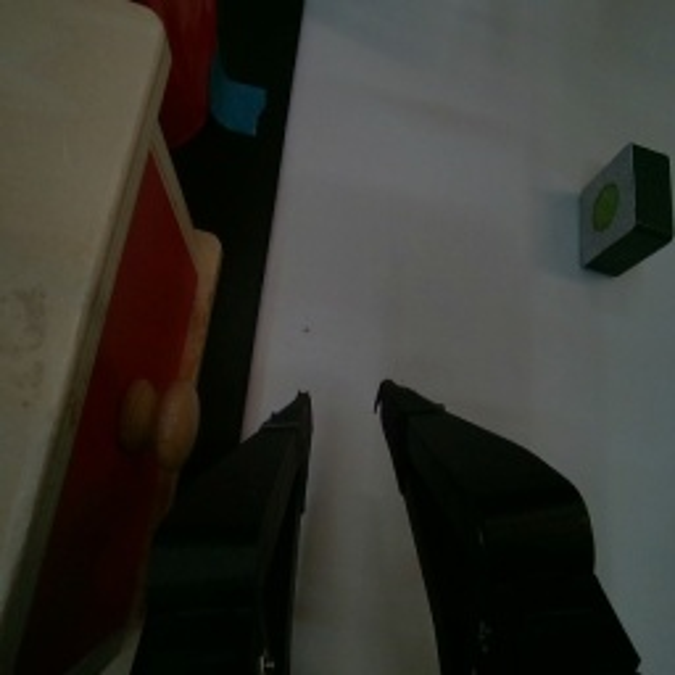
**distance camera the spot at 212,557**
7.0 cm

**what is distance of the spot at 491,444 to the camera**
9.3 cm

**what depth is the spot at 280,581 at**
10.5 cm

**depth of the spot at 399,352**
18.9 cm

